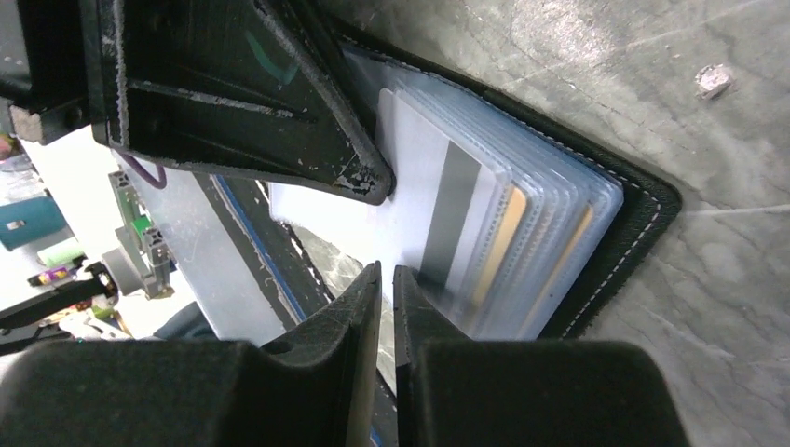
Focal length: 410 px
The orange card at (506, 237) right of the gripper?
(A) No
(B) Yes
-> B
